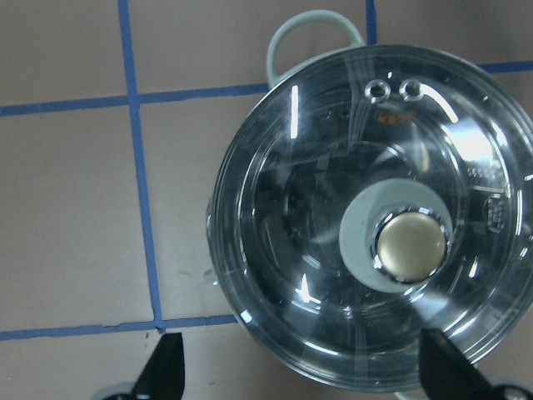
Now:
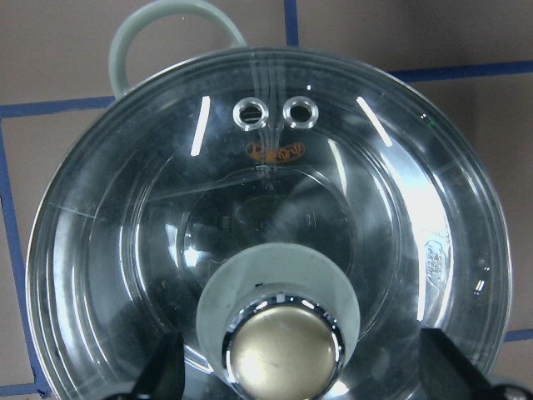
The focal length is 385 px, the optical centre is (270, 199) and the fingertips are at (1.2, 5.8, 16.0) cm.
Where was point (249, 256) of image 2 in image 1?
[375, 188]
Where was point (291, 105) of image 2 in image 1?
[405, 84]
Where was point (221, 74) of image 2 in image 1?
[361, 62]
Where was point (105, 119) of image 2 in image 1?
[273, 94]
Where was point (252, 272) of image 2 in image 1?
[379, 198]
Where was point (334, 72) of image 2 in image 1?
[435, 62]
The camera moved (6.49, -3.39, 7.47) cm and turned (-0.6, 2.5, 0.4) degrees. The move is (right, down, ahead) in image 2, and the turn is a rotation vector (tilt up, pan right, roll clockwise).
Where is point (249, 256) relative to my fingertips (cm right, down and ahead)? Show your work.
Match in image 1: (375, 188)
Lens distortion: small
Without the rotation = (375, 188) rotated by (0.6, -2.5, -0.4) degrees = (357, 183)
Shift in x = 357 - 249 = 108 px
Pixels from centre = 357 - 270 = 87 px
Depth = (focal length * move right - pixels from centre * move ahead) / shift = (385 * 6.49 - 87 * 7.47) / 108 = (2498.65 - 649.89) / 108 = 1848.76 / 108 = 17.1 cm
Right of the camera = (x - centre x) * depth / focal length = (249 - 270) * 17.1 / 385 = -0.9 cm
Down from the camera = (y - centre y) * depth / focal length = (256 - 199) * 17.1 / 385 = 2.5 cm
From the fingertips = (right, down, depth) - fingertips = (-0.9, 2.5, 17.1) - (1.2, 5.8, 16.0) = (-2.1, -3.3, 1.1) cm
Between the fingers? no
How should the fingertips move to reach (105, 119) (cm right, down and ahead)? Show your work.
Match in image 1: (273, 94)
Lens distortion: small
Without the rotation = (273, 94) rotated by (0.6, -2.5, -0.4) degrees = (255, 90)
Shift in x = 255 - 105 = 150 px
Pixels from centre = 255 - 270 = -15 px
Depth = (focal length * move right - pixels from centre * move ahead) / shift = (385 * 6.49 - (-15) * 7.47) / 150 = (2498.65 - (-112.05)) / 150 = 2610.7 / 150 = 17.4 cm
Right of the camera = (x - centre x) * depth / focal length = (105 - 270) * 17.4 / 385 = -7.5 cm
Down from the camera = (y - centre y) * depth / focal length = (119 - 199) * 17.4 / 385 = -3.6 cm
From the fingertips = (right, down, depth) - fingertips = (-7.5, -3.6, 17.4) - (1.2, 5.8, 16.0) = (-8.7, -9.4, 1.4) cm
Between the fingers? no
